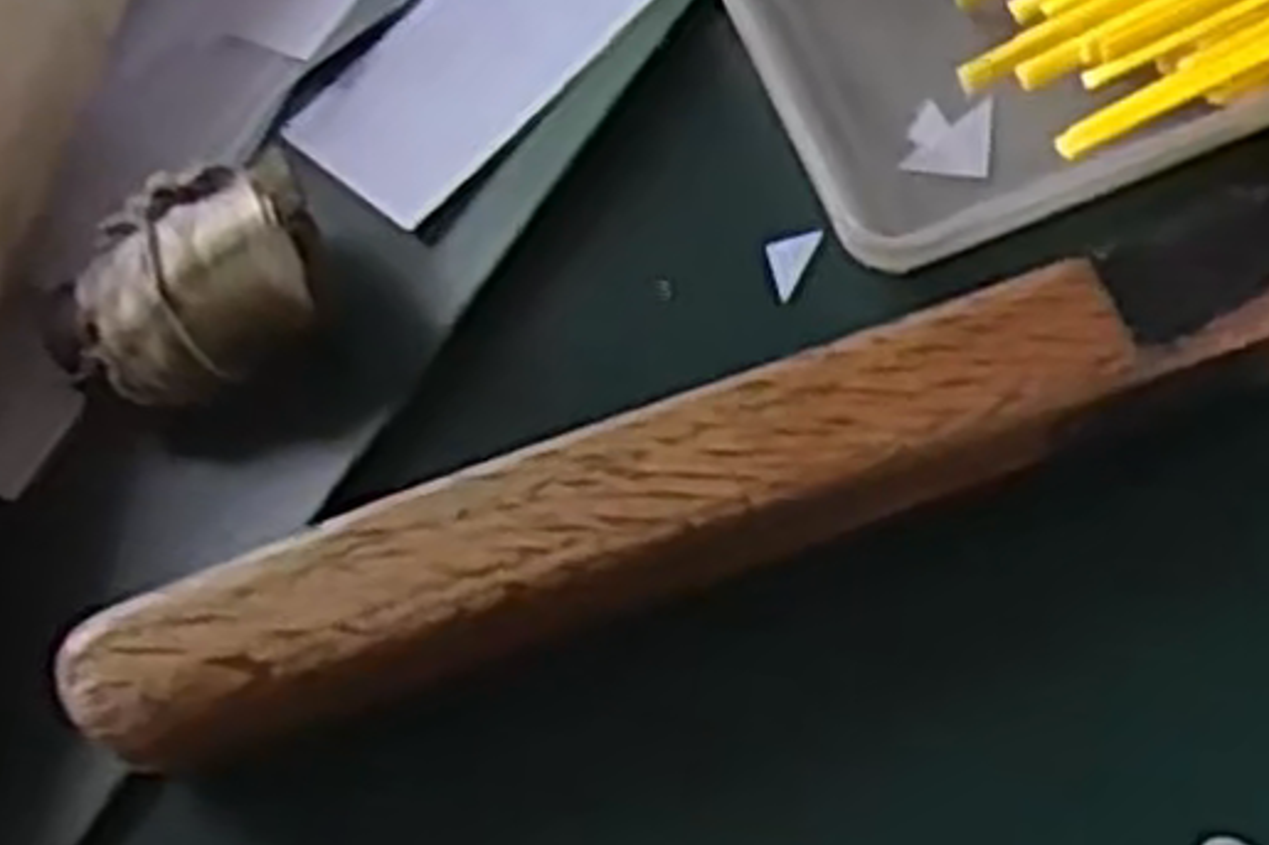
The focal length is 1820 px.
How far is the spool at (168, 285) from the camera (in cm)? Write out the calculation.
Endpoints: (52, 294), (320, 294)
True size: about 4.1 cm
Apparent size = 320 - 52 = 268 px
Depth = focal length * true size / apparent size = 1820 * 4.1 / 268 = 27.8 cm
